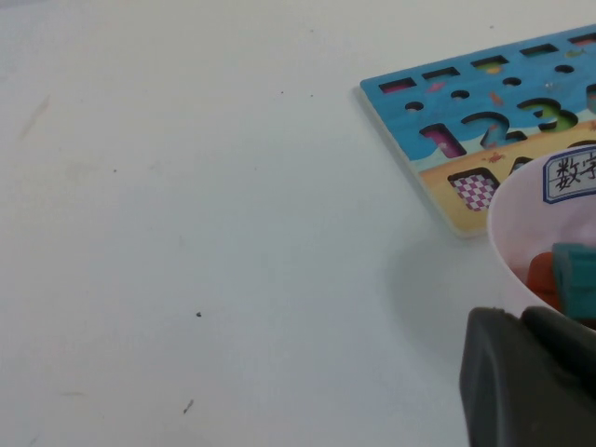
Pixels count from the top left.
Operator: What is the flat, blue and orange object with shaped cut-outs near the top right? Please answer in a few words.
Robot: A shape puzzle board
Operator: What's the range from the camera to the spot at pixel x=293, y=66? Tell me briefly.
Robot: Roughly 49.3 centimeters.
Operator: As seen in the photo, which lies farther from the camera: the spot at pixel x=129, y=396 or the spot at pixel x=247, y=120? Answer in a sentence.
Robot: The spot at pixel x=247, y=120, it's more distant.
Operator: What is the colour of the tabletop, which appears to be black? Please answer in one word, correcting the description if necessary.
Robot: White
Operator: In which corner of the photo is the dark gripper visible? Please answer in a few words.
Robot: The lower right corner
